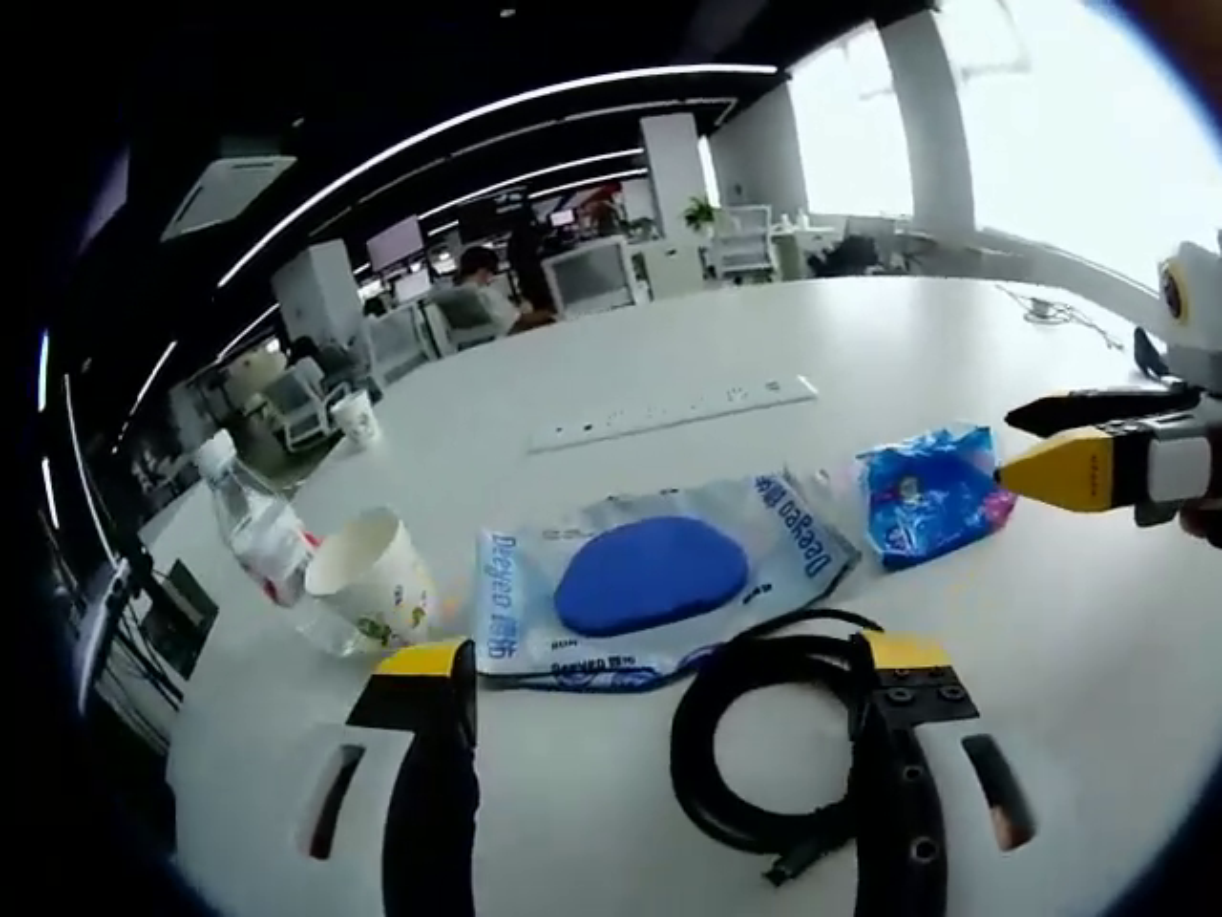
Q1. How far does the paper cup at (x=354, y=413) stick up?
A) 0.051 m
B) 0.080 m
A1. B

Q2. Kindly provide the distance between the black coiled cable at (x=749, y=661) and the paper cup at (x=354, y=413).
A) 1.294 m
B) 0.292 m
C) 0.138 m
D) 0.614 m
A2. D

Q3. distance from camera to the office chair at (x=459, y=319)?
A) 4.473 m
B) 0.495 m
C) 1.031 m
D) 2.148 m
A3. D

